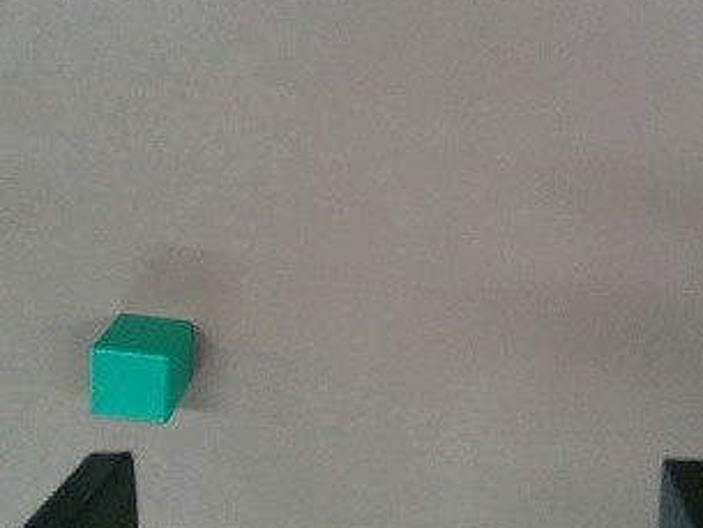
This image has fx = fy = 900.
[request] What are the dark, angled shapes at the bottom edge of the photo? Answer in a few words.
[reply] The gripper's fingers
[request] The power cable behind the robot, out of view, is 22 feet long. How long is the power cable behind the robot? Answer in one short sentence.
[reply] The power cable is 22 feet long.
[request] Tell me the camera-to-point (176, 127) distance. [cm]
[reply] 57.6
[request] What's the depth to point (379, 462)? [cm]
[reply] 65.0
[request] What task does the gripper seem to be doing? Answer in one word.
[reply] Grasping
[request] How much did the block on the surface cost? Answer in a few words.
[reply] Can't tell from the photo.
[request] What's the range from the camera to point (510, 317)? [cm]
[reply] 59.8
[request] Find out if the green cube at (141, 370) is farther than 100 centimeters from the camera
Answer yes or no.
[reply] no
